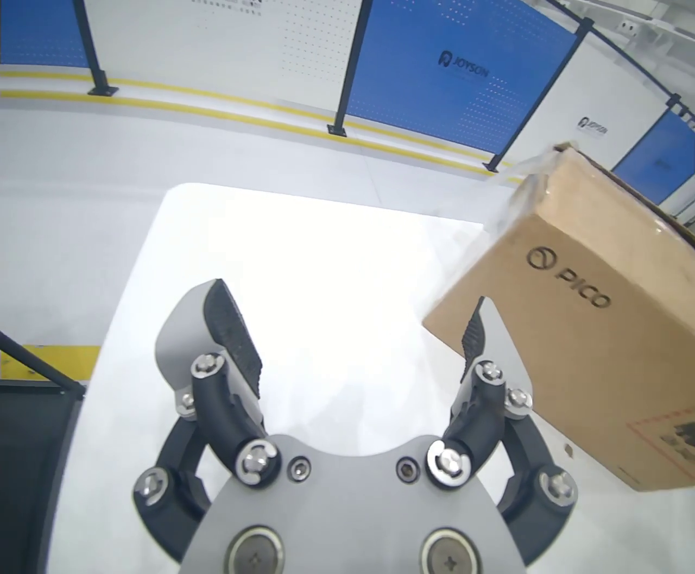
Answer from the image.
Q1. Check whether the distance from the camera to the surface at x=387, y=254 is below 0.58 m. Format: JSON
A1. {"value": true}

Q2. Tell me how far into the scene the surface at x=442, y=107 sits, measured from the camera. Answer in meters. Format: JSON
A2. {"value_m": 1.89}

Q3. Distance of the surface at x=615, y=126 relative to the surface at x=276, y=17? Answer in meters. Format: JSON
A3. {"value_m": 2.93}

Q4. Give me the range from the camera to the surface at x=150, y=82. Answer in meters. Format: JSON
A4. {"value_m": 1.49}

Q5. Report the depth value at the surface at x=615, y=126. Answer in meters. Format: JSON
A5. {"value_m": 2.12}

Q6. If I'm looking through this camera, how far away is the surface at x=367, y=55? Answer in meters. Format: JSON
A6. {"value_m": 1.56}

Q7. Between the surface at x=399, y=138 and the surface at x=276, y=17, which is nearer the lens? Format: JSON
A7. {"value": "surface at x=276, y=17"}

Q8. Tell me how far it is between the surface at x=442, y=107 and the surface at x=399, y=138. Answer in meters. Format: JSON
A8. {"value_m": 0.37}

